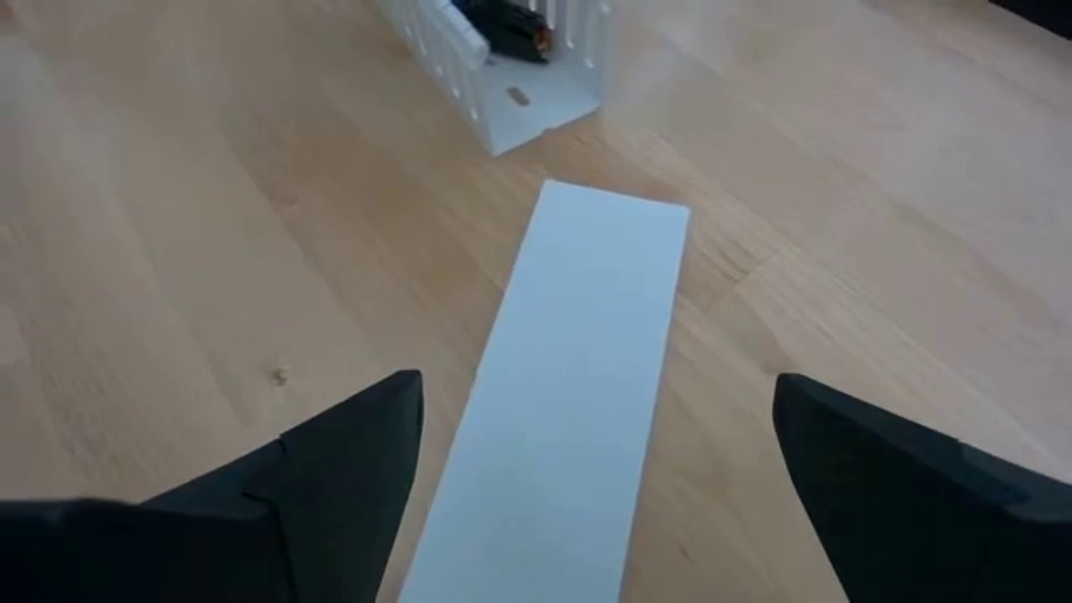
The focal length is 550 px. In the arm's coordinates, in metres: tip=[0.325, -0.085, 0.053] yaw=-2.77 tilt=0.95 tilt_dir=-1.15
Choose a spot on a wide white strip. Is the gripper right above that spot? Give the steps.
Wide white strip: pixel (530, 518)
Where the gripper would land: (590, 472)
Offset right in the picture ≈ -0.017 m
Offset up in the picture ≈ -0.011 m
Picture right, in the arm's axes = (cos(yaw), sin(yaw)) = (cos(-2.77), sin(-2.77)) = (-0.932, -0.363)
Picture up, in the arm's axes = (-sin(yaw), cos(yaw)) = (0.363, -0.932)
Move = offset right · picture right + offset up · picture up = -0.017 · (-0.932, -0.363) + (-0.011) · (0.363, -0.932) = (0.012, 0.016) m
New position = tip + move = (0.325, -0.085) + (0.012, 0.016) = (0.337, -0.069) m
Distance to move = √(0.012² + 0.016²) = 0.02000 m
Lined up (within 0.02 m)? 0.02000 ≥ 0.02, so no
